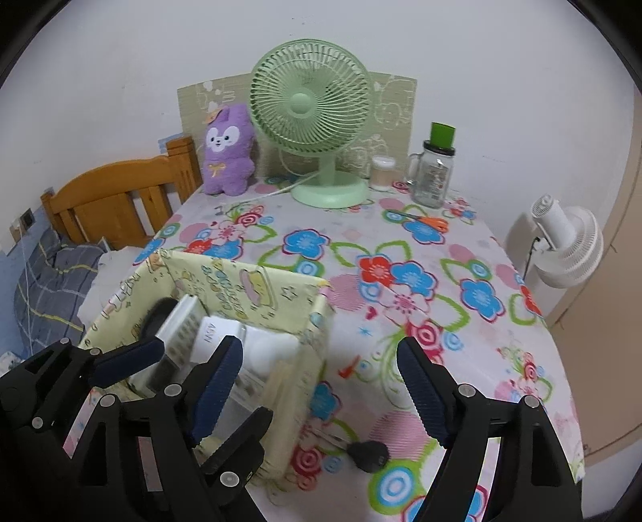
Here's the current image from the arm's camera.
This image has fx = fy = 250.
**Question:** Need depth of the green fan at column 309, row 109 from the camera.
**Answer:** 311 millimetres

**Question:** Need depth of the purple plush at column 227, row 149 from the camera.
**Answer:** 467 millimetres

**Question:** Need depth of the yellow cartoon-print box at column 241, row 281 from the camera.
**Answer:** 218 millimetres

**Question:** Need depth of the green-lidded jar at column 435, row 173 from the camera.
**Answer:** 438 millimetres

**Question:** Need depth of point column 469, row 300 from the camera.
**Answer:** 302 millimetres

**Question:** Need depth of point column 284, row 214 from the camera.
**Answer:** 461 millimetres

